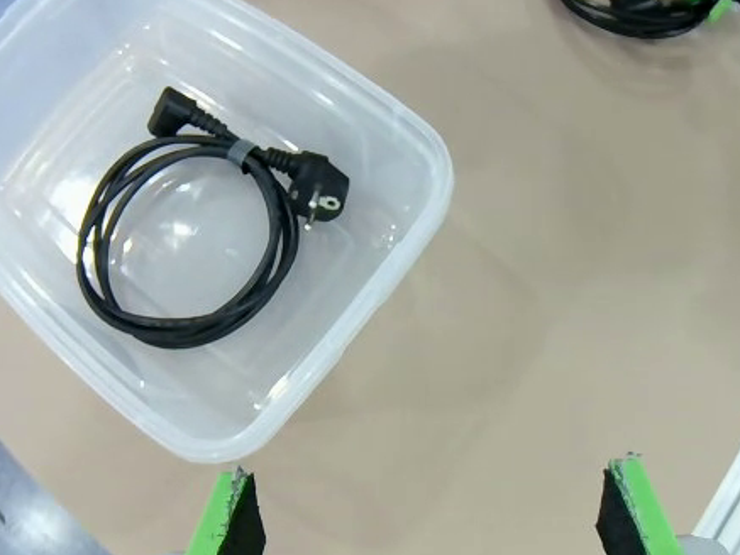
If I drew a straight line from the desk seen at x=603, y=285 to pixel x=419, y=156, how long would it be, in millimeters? 177 millimetres
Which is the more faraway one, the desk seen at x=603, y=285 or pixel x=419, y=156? the desk seen at x=603, y=285
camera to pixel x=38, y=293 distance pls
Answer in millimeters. 306 millimetres
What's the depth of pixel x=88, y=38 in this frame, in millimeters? 415 millimetres
